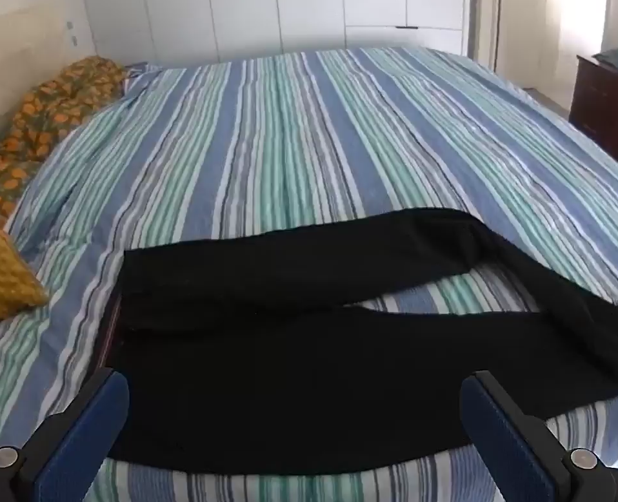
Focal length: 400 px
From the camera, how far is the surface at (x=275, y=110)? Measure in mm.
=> 1080
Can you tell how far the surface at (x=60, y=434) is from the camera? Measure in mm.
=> 71
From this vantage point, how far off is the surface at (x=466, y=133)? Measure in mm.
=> 892
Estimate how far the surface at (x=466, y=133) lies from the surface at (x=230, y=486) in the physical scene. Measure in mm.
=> 893
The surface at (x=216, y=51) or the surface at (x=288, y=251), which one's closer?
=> surface at (x=288, y=251)
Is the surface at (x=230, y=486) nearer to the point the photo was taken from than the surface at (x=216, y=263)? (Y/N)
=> Y
